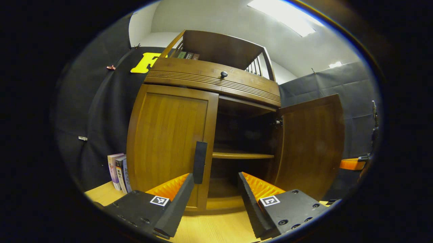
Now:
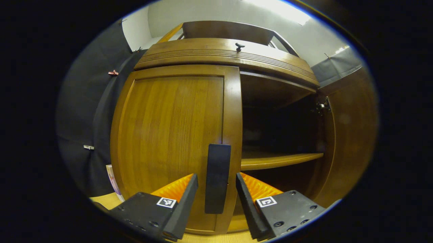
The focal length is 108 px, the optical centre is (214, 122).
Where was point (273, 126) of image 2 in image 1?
[243, 130]
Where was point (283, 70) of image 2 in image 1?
[251, 96]
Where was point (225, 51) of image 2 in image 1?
[212, 78]
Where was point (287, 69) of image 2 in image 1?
[255, 95]
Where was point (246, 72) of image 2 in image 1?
[224, 97]
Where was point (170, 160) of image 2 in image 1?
[172, 149]
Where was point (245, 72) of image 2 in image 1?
[223, 96]
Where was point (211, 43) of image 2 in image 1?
[204, 68]
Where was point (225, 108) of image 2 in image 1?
[206, 123]
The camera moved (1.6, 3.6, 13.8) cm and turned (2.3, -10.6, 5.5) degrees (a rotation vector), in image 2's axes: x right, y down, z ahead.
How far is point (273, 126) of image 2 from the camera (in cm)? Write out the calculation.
Same point in image 1: (243, 130)
Lens distortion: too large to triangulate
Depth ≈ 50.4 cm
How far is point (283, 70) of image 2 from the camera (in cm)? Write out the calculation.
Same point in image 1: (251, 96)
Lens distortion: too large to triangulate
Depth ≈ 19.7 cm
